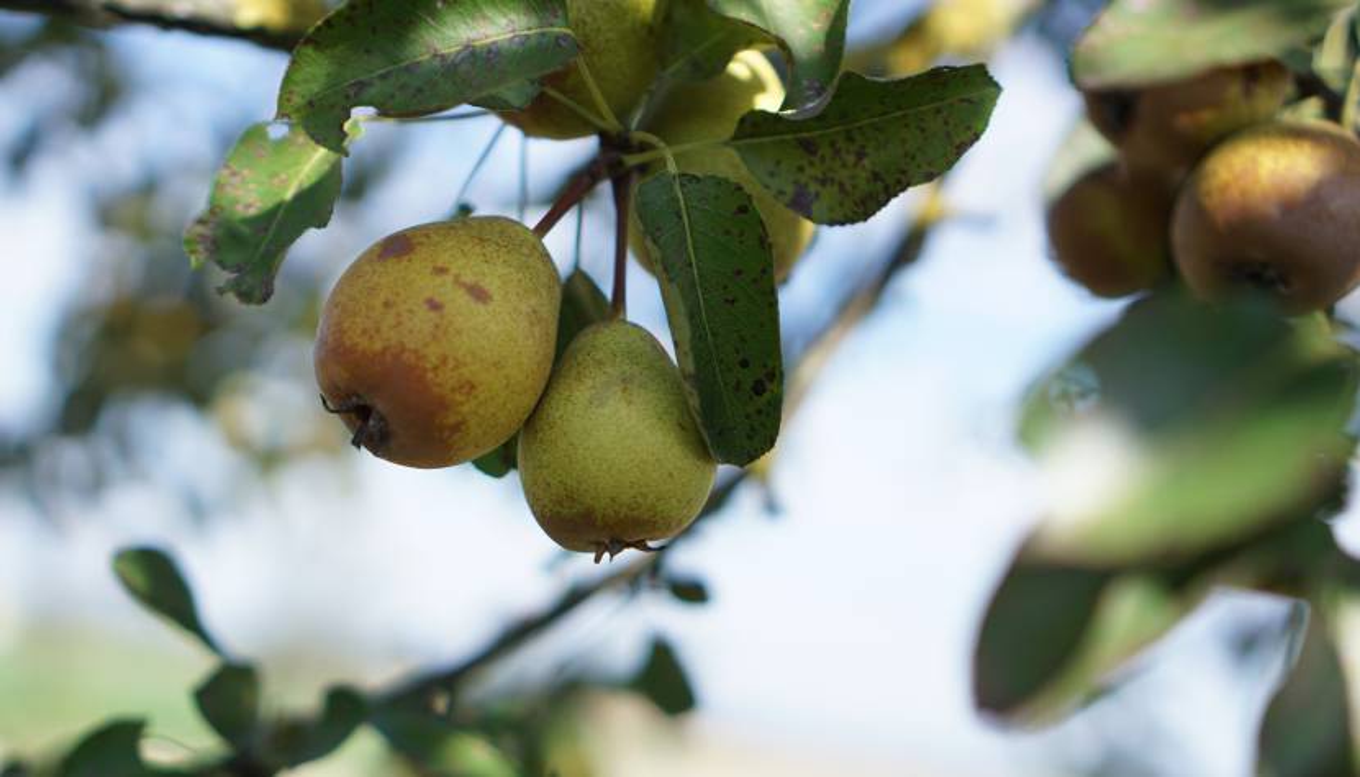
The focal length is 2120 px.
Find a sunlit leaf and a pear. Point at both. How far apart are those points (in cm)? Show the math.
Sunlit leaf: pixel (718, 307), depth: about 46.8 cm
Pear: pixel (441, 338), depth: about 45.8 cm
Gap in the image plane: about 6.0 cm
Depth gap = 46.8 - 45.8 = 1.0 cm
Distance = sqrt(gap in the image plane^2 + depth gap^2) = sqrt(6.0^2 + 1.0^2) = 6.1 cm
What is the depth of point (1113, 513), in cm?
32.3
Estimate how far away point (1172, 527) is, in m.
0.325
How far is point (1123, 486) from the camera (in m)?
0.324
